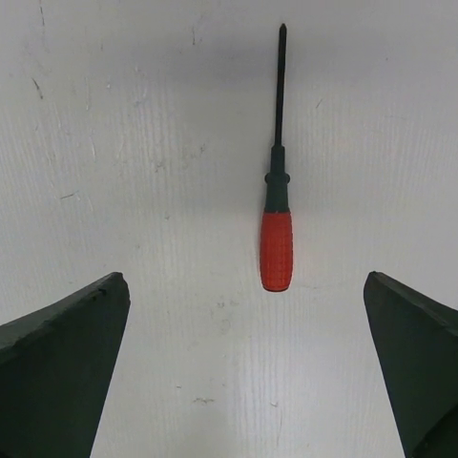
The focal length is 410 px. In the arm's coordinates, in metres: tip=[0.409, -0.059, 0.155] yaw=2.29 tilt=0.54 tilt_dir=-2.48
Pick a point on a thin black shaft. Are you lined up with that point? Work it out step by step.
Thin black shaft: at (281, 31)
Going straight down, the gripper lands at: (242, 187)
Error right in the picture ≈ 0.024 m
Error up in the picture ≈ 0.096 m
Picture right, in the arm's axes = (cos(yaw), sin(yaw)) = (cos(2.29), sin(2.29)) = (-0.659, 0.752)
Picture up, in the arm's axes = (-sin(yaw), cos(yaw)) = (-0.752, -0.659)
Move = error right · picture right + error up · picture up = 0.024 · (-0.659, 0.752) + 0.096 · (-0.752, -0.659) = (-0.088, -0.045) m
New position = tip + move = (0.409, -0.059) + (-0.088, -0.045) = (0.321, -0.104) m
Length of the move = √((-0.088)² + (-0.045)²) = 0.099 m
Lined up (within 0.02 m)? 0.099 ≥ 0.02, so no
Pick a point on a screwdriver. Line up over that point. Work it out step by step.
Screwdriver: at (276, 219)
Going straight down, the gripper lands at: (242, 187)
Error right in the picture ≈ 0.022 m
Error up in the picture ≈ -0.018 m
Picture right, in the arm's axes = (cos(yaw), sin(yaw)) = (cos(2.29), sin(2.29)) = (-0.659, 0.752)
Picture up, in the arm's axes = (-sin(yaw), cos(yaw)) = (-0.752, -0.659)
Move = error right · picture right + error up · picture up = 0.022 · (-0.659, 0.752) + (-0.018) · (-0.752, -0.659) = (-0.001, 0.028) m
New position = tip + move = (0.409, -0.059) + (-0.001, 0.028) = (0.408, -0.031) m
Length of the move = √((-0.001)² + 0.028²) = 0.028 m
Lined up to begin with (within 0.02 m)? 0.028 ≥ 0.02, so no
